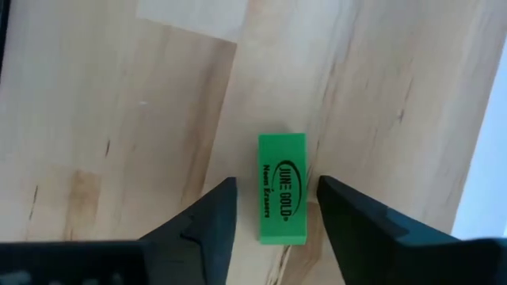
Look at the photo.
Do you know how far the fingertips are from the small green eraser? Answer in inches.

0.6 inches

